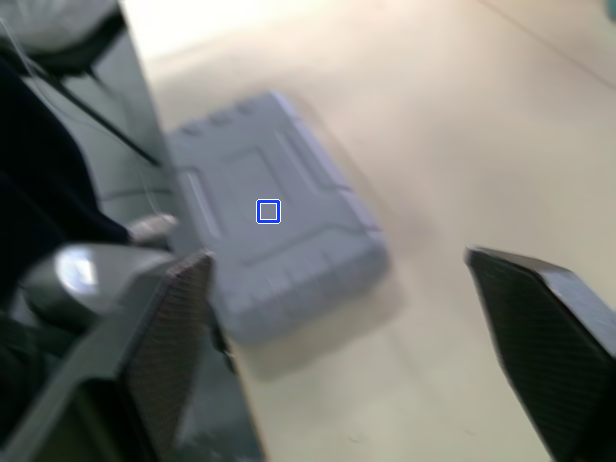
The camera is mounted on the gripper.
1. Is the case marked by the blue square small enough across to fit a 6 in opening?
Yes
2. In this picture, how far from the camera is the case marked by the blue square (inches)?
Approx. 10.3 in
